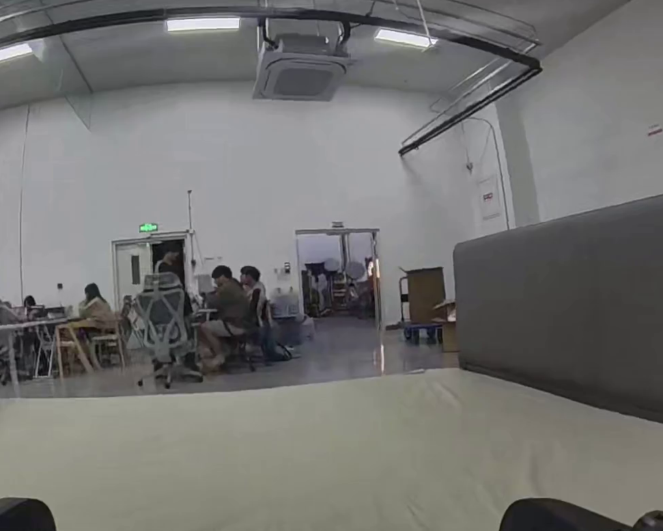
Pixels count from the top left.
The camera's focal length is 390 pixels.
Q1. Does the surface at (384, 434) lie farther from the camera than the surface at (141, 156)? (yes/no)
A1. No.

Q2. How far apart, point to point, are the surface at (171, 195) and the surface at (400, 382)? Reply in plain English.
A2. Estimated: 21.7 ft.

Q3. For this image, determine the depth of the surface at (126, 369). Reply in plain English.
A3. Around 14.7 ft.

